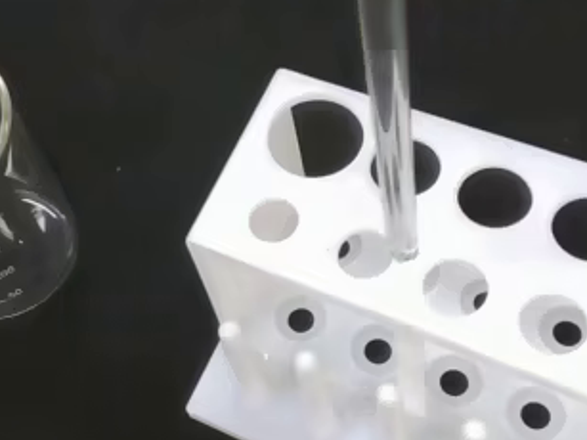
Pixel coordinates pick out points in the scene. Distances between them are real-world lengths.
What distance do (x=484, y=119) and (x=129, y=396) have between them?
181 mm

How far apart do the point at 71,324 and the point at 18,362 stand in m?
0.025

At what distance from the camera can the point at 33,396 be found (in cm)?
44.6

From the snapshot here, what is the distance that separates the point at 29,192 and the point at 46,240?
1.19 inches

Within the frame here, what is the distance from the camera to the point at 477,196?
0.468m

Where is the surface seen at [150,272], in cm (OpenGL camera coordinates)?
(-5.7, -2.1, -46.6)

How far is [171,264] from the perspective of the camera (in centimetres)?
46.6

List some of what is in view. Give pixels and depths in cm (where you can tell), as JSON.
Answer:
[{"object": "rod", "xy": [381, 46]}, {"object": "rack", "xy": [524, 333], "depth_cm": 34.8}]

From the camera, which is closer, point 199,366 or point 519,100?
point 199,366

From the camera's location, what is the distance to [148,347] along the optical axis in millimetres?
451

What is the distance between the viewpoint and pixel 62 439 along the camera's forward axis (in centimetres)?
43.8

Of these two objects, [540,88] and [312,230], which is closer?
[312,230]

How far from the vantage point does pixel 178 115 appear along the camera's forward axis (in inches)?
19.66

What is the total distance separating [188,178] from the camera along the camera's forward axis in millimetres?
484

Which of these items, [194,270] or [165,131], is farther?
[165,131]

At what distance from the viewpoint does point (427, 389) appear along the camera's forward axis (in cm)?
42.8

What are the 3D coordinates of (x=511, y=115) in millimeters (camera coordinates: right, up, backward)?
(88, 43, -482)

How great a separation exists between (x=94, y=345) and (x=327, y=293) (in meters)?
0.132
